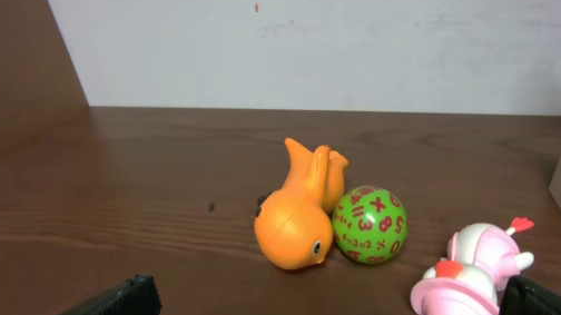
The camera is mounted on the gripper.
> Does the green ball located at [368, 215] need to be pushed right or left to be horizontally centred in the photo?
left
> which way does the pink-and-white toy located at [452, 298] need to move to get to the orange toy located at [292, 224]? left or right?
left
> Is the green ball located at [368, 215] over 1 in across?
yes
